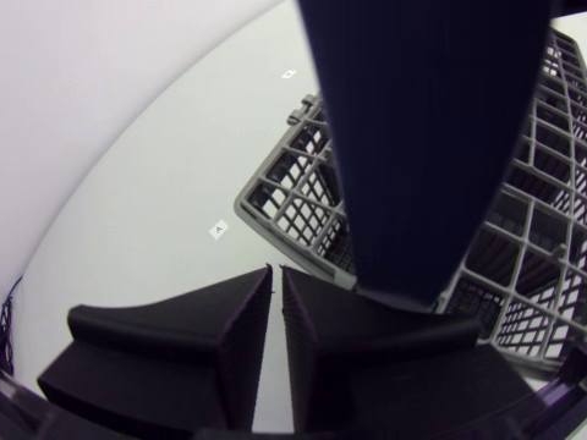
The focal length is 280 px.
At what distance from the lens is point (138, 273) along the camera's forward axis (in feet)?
0.910

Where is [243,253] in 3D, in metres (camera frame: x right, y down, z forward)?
(-0.044, 0.030, 0.244)

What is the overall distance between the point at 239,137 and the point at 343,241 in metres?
0.188

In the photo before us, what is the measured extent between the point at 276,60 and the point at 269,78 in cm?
4.9

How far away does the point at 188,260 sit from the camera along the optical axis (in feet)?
0.857

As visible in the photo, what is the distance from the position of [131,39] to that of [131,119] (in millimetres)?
166

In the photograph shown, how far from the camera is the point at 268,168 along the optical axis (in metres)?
0.121

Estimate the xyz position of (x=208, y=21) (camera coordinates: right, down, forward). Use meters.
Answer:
(-0.176, -0.415, 0.453)

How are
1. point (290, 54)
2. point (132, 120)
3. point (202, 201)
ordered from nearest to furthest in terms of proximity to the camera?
point (202, 201) → point (290, 54) → point (132, 120)

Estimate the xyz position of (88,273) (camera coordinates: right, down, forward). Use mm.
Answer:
(-290, 82, 312)

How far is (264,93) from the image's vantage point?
34.2 cm

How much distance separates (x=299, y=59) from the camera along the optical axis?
35.7cm

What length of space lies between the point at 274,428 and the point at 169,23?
0.633 meters

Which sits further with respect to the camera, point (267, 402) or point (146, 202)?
point (146, 202)

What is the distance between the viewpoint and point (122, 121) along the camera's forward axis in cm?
45.7

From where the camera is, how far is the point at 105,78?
15.04 inches

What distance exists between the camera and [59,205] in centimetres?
43.4

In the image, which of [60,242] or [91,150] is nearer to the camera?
[60,242]

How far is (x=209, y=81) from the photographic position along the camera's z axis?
1.363 feet

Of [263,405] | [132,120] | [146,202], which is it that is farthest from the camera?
[132,120]

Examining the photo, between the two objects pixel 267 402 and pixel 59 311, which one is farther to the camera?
pixel 59 311

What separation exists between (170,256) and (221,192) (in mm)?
88

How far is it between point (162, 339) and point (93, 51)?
0.553 m
